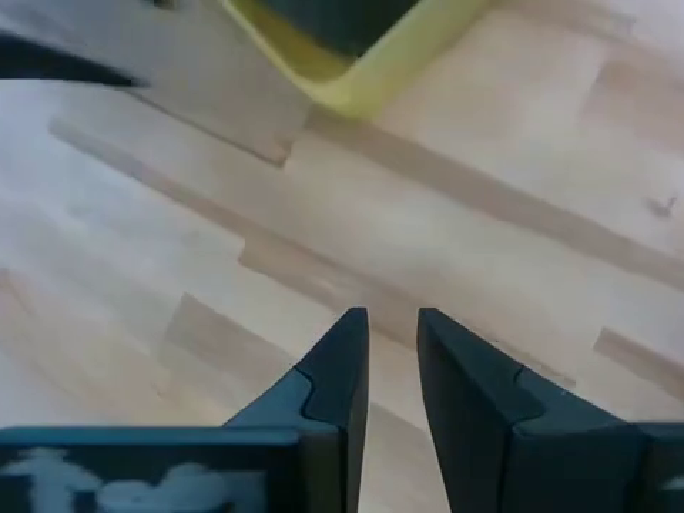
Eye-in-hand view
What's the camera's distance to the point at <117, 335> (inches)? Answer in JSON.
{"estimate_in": 10.9}
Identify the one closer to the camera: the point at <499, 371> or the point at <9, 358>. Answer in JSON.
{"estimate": "point at <499, 371>"}
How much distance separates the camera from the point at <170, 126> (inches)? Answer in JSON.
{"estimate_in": 10.9}
